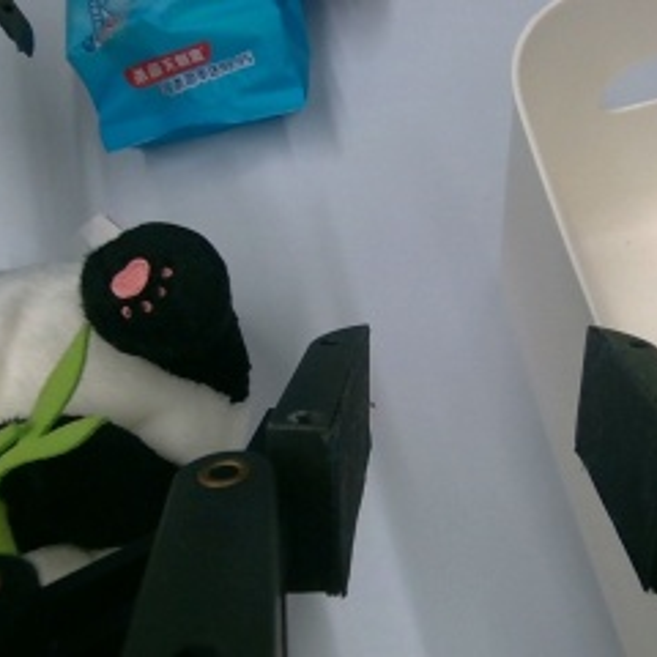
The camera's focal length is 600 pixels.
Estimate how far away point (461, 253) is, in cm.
31.2
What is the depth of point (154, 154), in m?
0.34
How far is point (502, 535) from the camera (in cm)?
26.4
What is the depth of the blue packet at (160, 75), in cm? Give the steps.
True size: about 11.3 cm
Opposite edges: (80, 75), (307, 75)
Size in pixels = 307 - 80 = 227 px
Distance from the camera = focal length * true size / size in pixels = 600 * 11.3 / 227 = 29.9 cm
